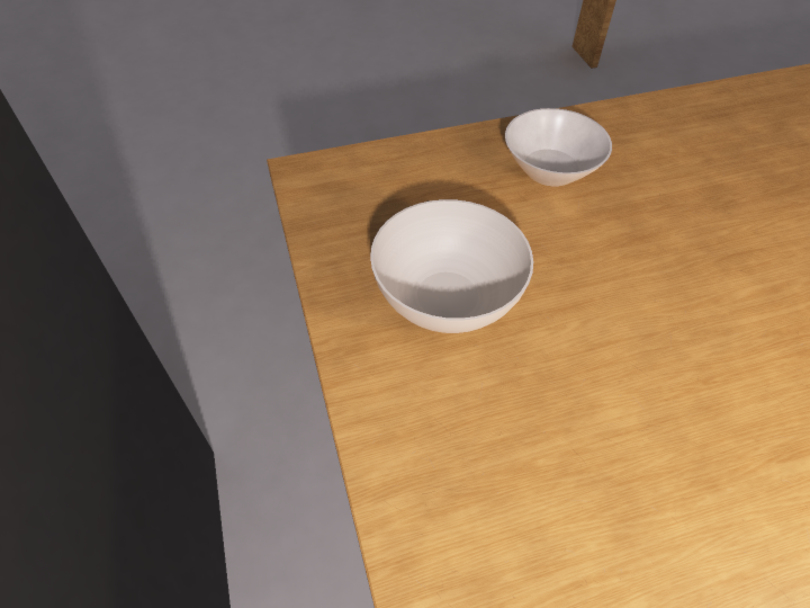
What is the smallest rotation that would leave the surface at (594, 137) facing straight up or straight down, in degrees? 58°
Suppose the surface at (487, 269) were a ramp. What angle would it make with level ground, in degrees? 42°
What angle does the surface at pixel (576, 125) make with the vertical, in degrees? 31°
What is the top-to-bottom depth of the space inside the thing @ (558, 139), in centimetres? 5.0 cm
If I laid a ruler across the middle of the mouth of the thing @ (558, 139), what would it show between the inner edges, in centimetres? 15.2 cm
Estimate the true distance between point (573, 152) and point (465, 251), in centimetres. 29.1 cm
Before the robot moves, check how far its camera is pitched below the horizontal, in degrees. 52°
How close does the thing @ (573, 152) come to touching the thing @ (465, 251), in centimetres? 13.7 cm
